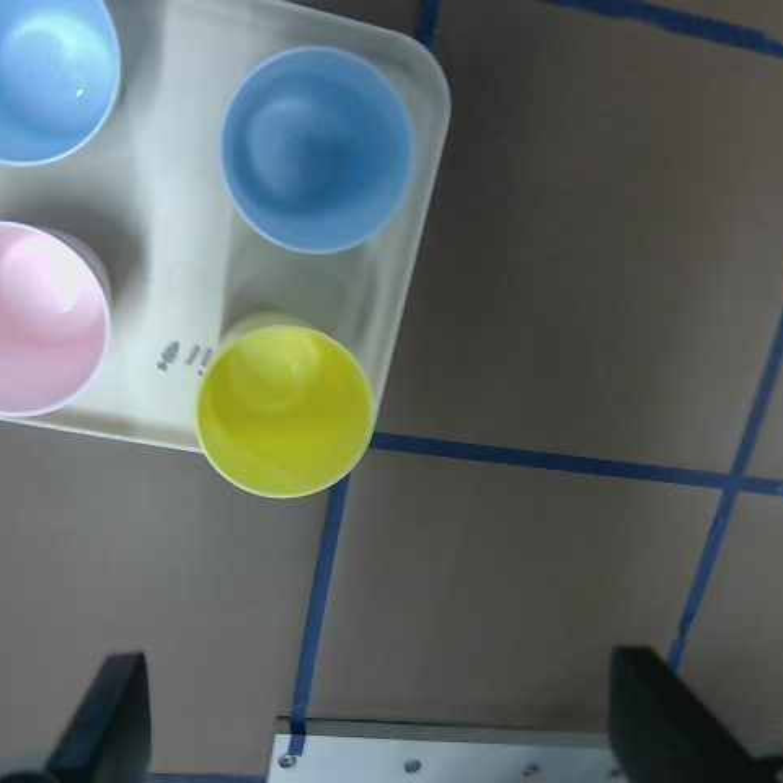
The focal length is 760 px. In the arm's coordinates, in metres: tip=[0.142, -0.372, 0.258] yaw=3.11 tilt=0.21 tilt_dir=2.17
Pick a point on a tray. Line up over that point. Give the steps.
Tray: pixel (142, 194)
Spot straight below the gripper: (286, 383)
Error right in the image ≈ -0.065 m
Error up in the image ≈ 0.093 m
Image right, in the arm's axes = (cos(yaw), sin(yaw)) = (cos(3.11), sin(3.11)) = (-1.000, 0.032)
Image up, in the arm's axes = (-sin(yaw), cos(yaw)) = (-0.032, -1.000)
Move = error right * image right + error up * image up = -0.065 * (-1.000, 0.032) + 0.093 * (-0.032, -1.000) = (0.062, -0.095) m
New position = tip + move = (0.142, -0.372) + (0.062, -0.095) = (0.204, -0.467) m
Length of the move = sqrt(0.062^2 + (-0.095)^2) = 0.113 m
Lined up to begin with (within 0.02 m)? 0.113 >= 0.02, so no
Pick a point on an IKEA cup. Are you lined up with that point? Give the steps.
IKEA cup: pixel (5, 297)
Spot straight below the gripper: (286, 383)
Error right in the image ≈ -0.134 m
Error up in the image ≈ 0.047 m
Image right, in the arm's axes = (cos(yaw), sin(yaw)) = (cos(3.11), sin(3.11)) = (-1.000, 0.032)
Image up, in the arm's axes = (-sin(yaw), cos(yaw)) = (-0.032, -1.000)
Move = error right * image right + error up * image up = -0.134 * (-1.000, 0.032) + 0.047 * (-0.032, -1.000) = (0.132, -0.051) m
New position = tip + move = (0.142, -0.372) + (0.132, -0.051) = (0.274, -0.423) m
Length of the move = sqrt(0.132^2 + (-0.051)^2) = 0.142 m
Lined up (within 0.02 m)? 0.142 >= 0.02, so no
